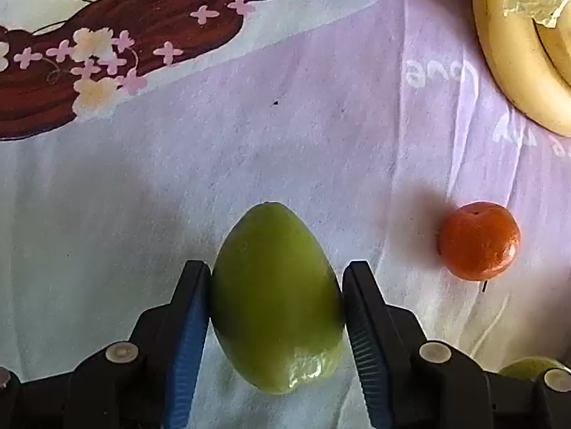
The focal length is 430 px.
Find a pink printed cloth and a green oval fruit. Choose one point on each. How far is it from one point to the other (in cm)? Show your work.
Pink printed cloth: pixel (33, 19), depth ≈ 14.0 cm
Green oval fruit: pixel (276, 312), depth ≈ 10.0 cm
Offset across the image ≈ 13.1 cm
Depth offset = 14.0 − 10.0 = 4.0 cm
Distance = √(offset across the image² + depth offset²) = √(13.1² + 4.0²) = 13.7 cm
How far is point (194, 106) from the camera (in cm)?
15.3
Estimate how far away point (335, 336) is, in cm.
10.6
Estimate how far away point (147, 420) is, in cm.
6.4
